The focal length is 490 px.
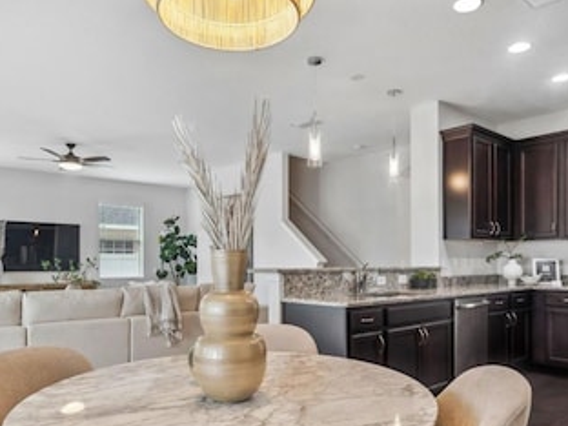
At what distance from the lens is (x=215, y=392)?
127cm

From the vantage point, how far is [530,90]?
15.2 feet

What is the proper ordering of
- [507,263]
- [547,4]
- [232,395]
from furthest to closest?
[507,263], [547,4], [232,395]

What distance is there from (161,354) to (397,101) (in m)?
3.36

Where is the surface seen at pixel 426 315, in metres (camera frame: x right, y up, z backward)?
(1.14, -0.83, -3.82)

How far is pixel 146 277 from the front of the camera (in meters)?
9.68

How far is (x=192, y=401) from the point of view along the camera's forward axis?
1321mm

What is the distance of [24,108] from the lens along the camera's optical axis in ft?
17.1

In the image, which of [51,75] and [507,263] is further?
[507,263]

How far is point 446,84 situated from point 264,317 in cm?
273

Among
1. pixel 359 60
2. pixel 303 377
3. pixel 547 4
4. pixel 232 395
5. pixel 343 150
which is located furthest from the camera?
pixel 343 150

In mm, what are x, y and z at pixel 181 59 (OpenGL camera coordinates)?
(-806, 1180, -4038)

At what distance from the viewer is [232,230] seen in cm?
137

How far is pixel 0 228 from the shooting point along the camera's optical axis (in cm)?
698

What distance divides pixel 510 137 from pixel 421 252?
5.82 ft

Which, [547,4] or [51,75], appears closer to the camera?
[547,4]

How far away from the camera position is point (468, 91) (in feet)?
15.4

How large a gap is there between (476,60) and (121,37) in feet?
8.82

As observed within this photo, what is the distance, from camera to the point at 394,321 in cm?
356

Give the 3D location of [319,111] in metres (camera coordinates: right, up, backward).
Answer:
(0.38, 1.03, -5.36)

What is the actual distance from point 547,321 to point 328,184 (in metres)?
4.27

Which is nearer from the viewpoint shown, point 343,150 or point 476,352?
point 476,352

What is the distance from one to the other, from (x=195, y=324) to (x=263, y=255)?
110 inches
